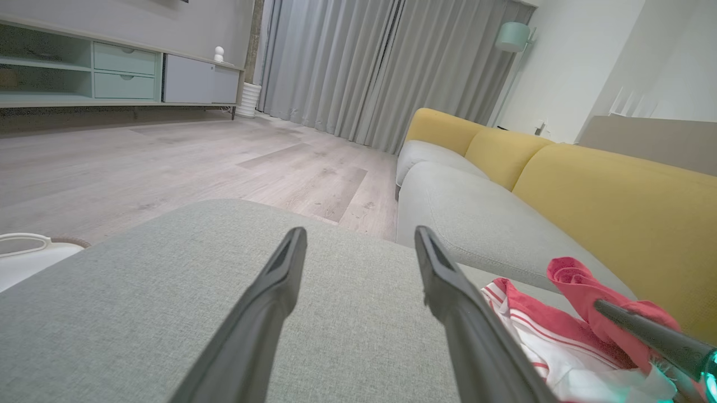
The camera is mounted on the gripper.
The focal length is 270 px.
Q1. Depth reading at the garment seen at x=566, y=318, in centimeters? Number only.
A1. 28.7

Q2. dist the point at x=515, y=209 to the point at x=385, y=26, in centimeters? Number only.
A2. 313.2

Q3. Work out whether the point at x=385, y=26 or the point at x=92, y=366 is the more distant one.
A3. point at x=385, y=26

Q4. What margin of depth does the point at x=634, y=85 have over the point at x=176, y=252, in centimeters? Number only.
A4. 117.7

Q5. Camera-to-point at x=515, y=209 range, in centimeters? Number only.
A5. 96.2

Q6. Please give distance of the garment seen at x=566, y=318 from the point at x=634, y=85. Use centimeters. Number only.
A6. 197.4

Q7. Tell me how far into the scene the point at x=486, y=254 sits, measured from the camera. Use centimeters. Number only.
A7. 61.1

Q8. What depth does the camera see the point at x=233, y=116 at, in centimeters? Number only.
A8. 271.7

